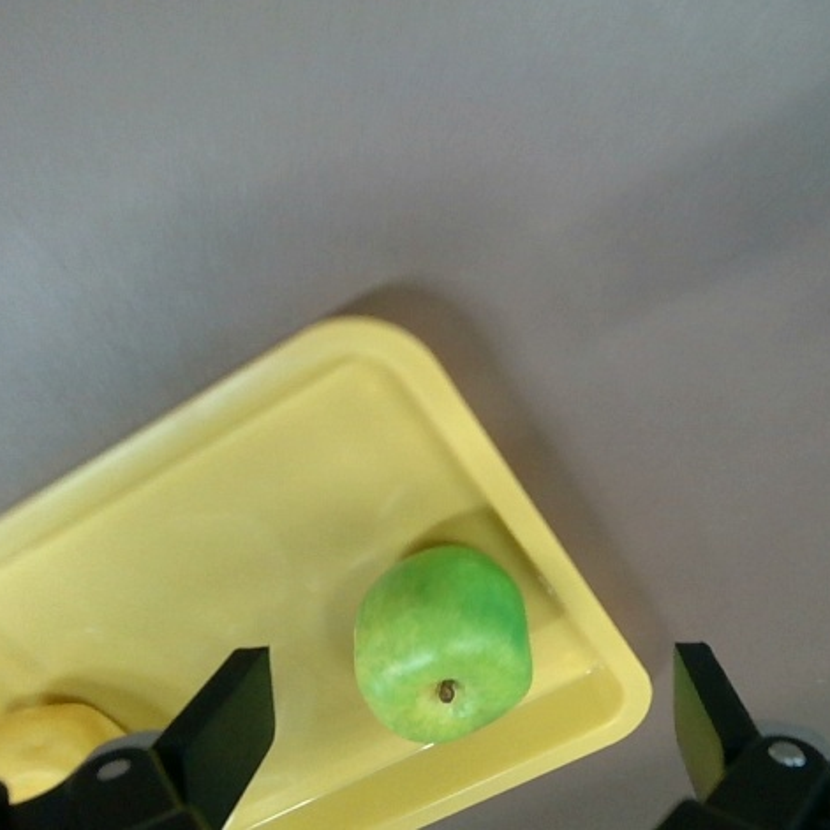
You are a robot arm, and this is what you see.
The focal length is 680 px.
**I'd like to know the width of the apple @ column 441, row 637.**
3.0 inches

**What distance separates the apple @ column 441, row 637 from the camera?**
11.0 inches

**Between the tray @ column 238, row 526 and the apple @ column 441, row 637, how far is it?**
4.6 inches

